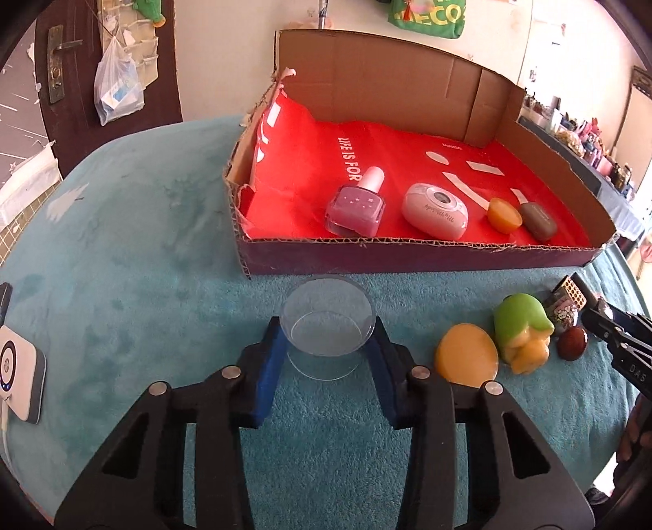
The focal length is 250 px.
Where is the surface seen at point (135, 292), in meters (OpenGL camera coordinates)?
(-0.120, -0.020, -0.126)

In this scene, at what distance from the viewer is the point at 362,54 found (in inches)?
9.18

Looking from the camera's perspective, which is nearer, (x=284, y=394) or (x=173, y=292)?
(x=284, y=394)

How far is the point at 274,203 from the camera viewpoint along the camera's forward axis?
0.502 ft

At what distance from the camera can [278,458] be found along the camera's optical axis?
0.08m

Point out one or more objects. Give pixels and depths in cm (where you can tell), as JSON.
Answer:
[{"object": "orange soap", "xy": [504, 215], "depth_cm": 17.7}, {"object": "cardboard box", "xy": [408, 254], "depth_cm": 12.4}, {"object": "pink nail-polish bottle", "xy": [356, 203], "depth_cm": 15.7}, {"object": "grey-brown case", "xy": [538, 220], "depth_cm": 18.3}, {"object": "clear glass cup", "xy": [326, 342]}]

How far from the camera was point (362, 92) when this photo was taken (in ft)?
0.91

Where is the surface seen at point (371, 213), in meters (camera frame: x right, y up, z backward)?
(0.030, 0.030, -0.154)

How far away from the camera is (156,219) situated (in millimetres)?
170

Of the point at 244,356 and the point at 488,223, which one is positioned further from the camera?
the point at 488,223

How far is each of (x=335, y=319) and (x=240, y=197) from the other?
2.54 inches

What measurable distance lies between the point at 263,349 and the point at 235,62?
1278 millimetres

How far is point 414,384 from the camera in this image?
0.236 feet

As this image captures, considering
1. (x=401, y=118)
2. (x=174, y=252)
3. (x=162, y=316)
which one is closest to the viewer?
(x=162, y=316)

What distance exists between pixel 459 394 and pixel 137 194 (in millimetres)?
283

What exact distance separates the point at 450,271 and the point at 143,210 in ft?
0.82

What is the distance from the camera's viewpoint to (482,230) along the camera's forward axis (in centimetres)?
18.6

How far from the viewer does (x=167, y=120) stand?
0.90m
